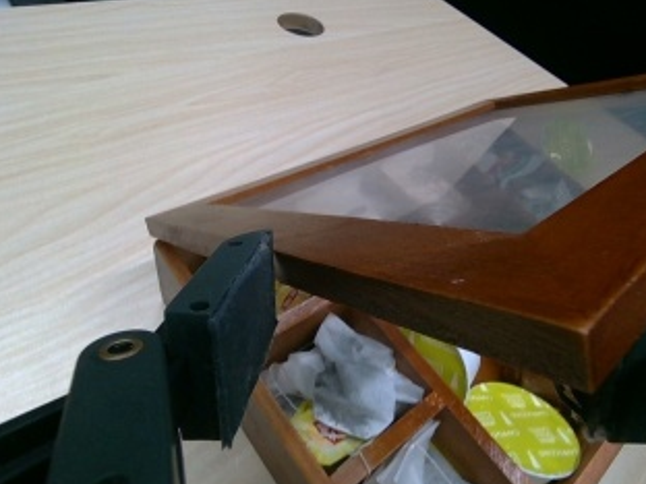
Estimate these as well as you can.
Operator: Find a yellow pod. Give the pixel, then the depth in centimetres.
Robot: (520, 429), 19.2 centimeters
